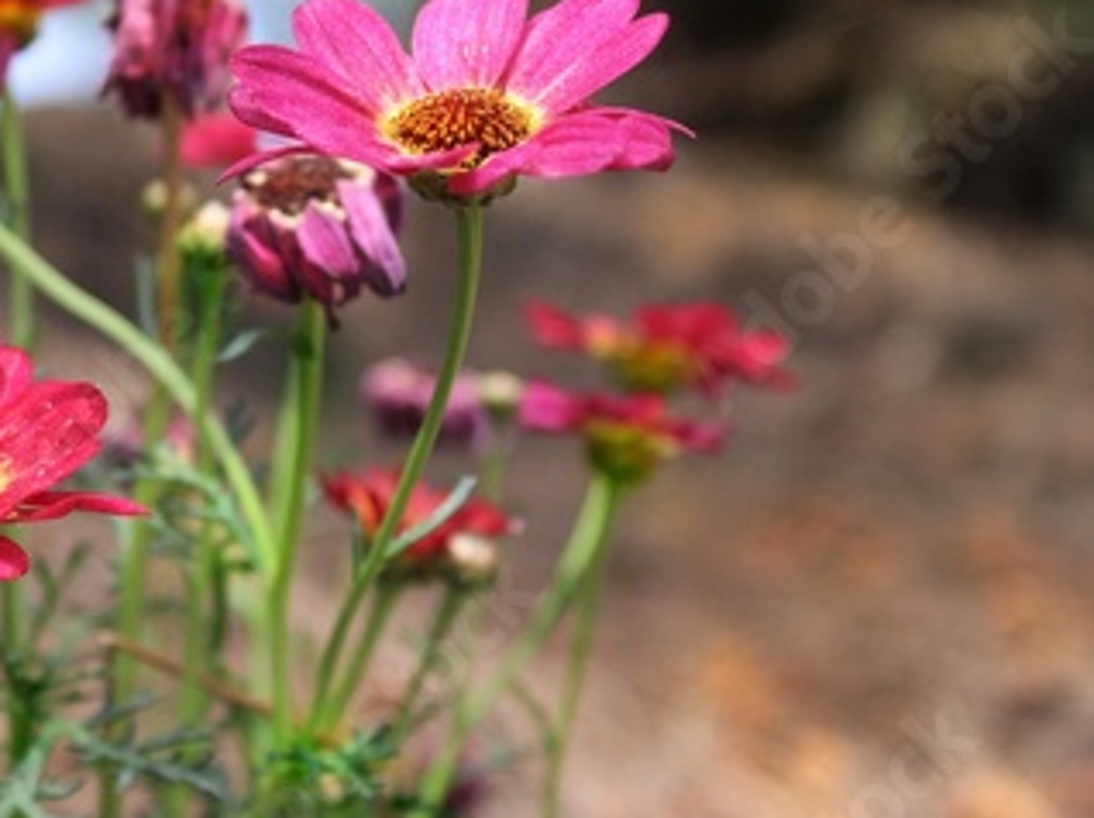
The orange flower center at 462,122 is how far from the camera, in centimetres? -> 33.1
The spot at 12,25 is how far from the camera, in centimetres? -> 42.4
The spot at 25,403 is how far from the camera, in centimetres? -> 33.5
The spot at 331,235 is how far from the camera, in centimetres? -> 36.1
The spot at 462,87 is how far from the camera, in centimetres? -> 33.8
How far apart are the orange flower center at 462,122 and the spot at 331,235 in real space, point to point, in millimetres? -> 35
